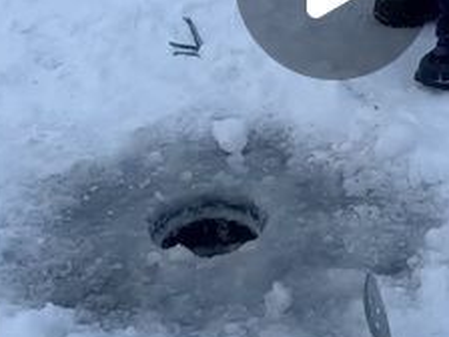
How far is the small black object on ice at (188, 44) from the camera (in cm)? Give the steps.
Edges: (186, 15), (186, 56)
True span ~ 6.8 cm
Apparent span = 56 - 15 = 41 px
Focal length ~ 1350 px
Depth = focal length * true span / apparent span = 1350 * 6.8 / 41 = 223.9 cm
